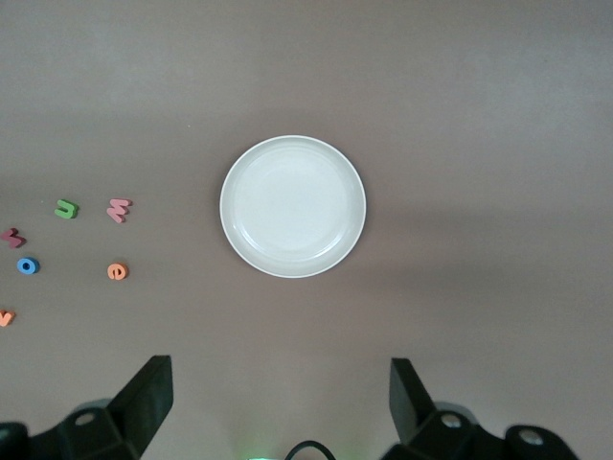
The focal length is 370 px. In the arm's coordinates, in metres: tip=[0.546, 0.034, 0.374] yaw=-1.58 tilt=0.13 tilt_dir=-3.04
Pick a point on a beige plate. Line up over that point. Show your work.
Beige plate: at (292, 205)
Where the gripper would land: (294, 209)
Offset right in the image ≈ -0.002 m
Offset up in the image ≈ 0.006 m
Image right, in the arm's axes = (cos(yaw), sin(yaw)) = (cos(-1.58), sin(-1.58)) = (-0.009, -1.000)
Image up, in the arm's axes = (-sin(yaw), cos(yaw)) = (1.000, -0.009)
Move = offset right · image right + offset up · image up = -0.002 · (-0.009, -1.000) + 0.006 · (1.000, -0.009) = (0.006, 0.002) m
Goal = tip + move = (0.546, 0.034) + (0.006, 0.002) = (0.552, 0.036) m
Distance to move = √(0.006² + 0.002²) = 0.006 m
Lined up before the move (within 0.02 m)? 0.006 < 0.02, so yes
